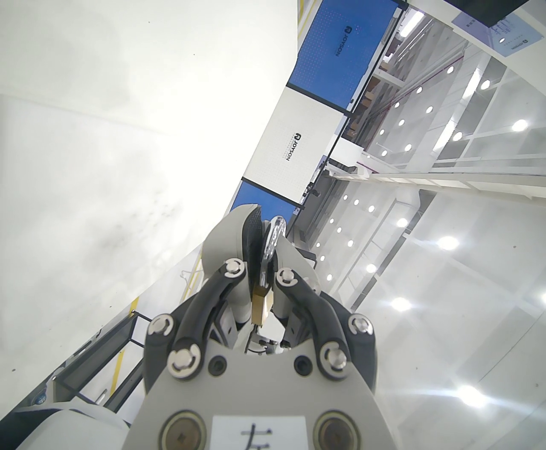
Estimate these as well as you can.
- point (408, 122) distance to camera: 4.66 m
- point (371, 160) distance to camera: 4.71 m
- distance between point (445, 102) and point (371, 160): 1.66 m
